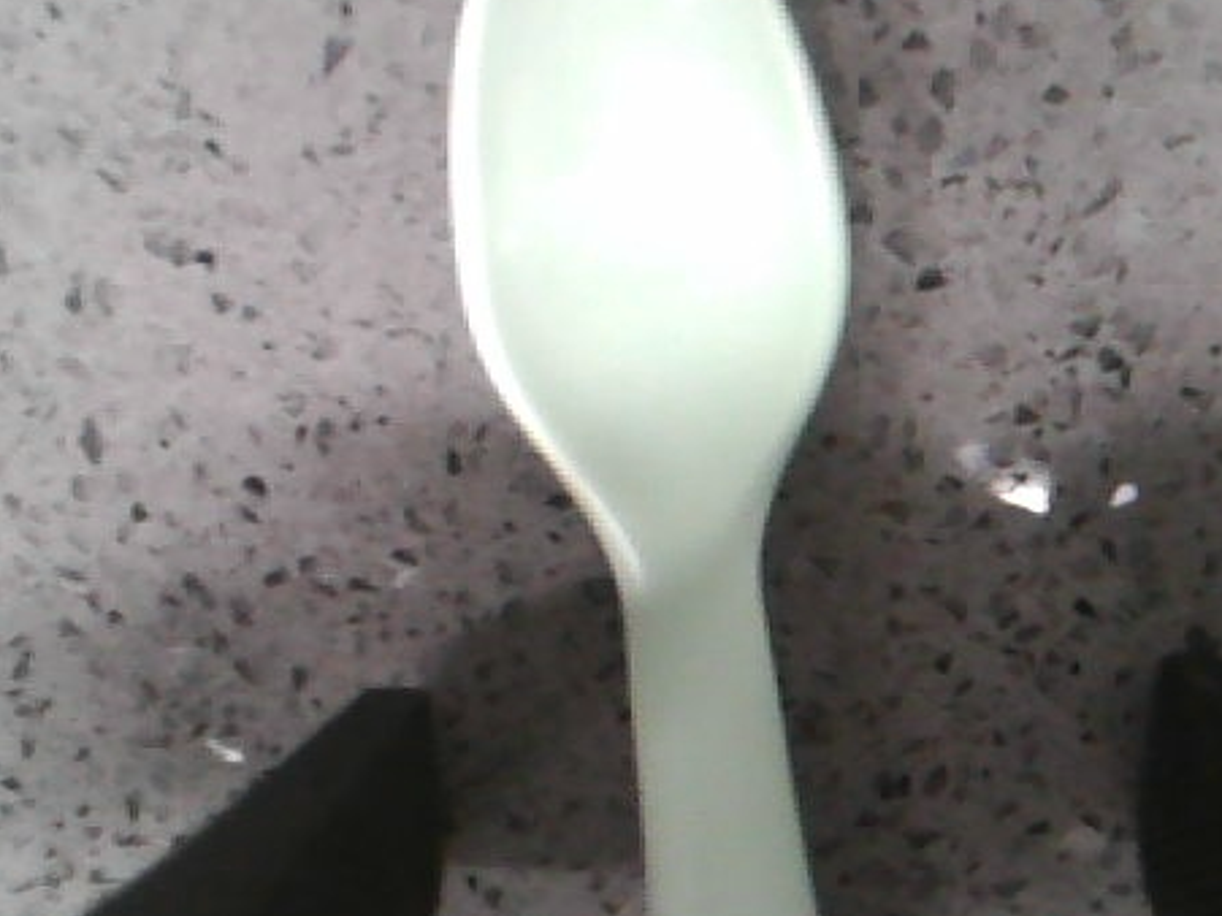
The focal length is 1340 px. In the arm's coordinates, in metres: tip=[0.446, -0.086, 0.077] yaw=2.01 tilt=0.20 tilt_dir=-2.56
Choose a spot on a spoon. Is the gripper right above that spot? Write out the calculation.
Spoon: pixel (643, 180)
Where the gripper would land: (790, 756)
Offset right in the picture ~ -0.014 m
Offset up in the picture ~ 0.051 m
Picture right, in the arm's axes = (cos(yaw), sin(yaw)) = (cos(2.01), sin(2.01)) = (-0.425, 0.905)
Picture up, in the arm's axes = (-sin(yaw), cos(yaw)) = (-0.905, -0.425)
Move = offset right * picture right + offset up * picture up = -0.014 * (-0.425, 0.905) + 0.051 * (-0.905, -0.425) = (-0.040, -0.034) m
New position = tip + move = (0.446, -0.086) + (-0.040, -0.034) = (0.406, -0.120) m
Distance to move = sqrt((-0.040)**2 + (-0.034)**2) = 0.052 m
Lined up (within 0.02 m)? 0.052 >= 0.02, so no
